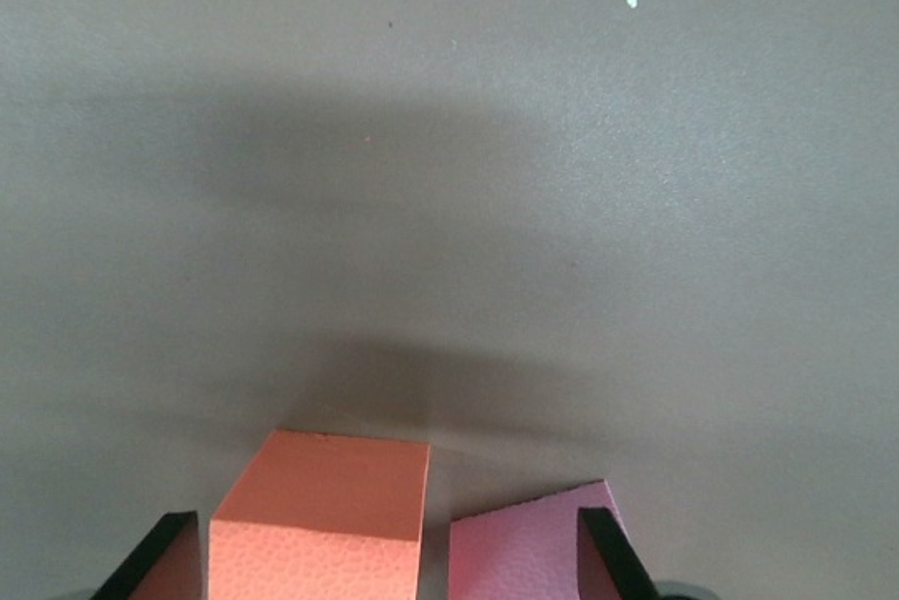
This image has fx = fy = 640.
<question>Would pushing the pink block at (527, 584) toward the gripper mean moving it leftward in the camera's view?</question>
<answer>yes</answer>
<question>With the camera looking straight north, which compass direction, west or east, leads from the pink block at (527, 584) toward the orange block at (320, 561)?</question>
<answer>west</answer>
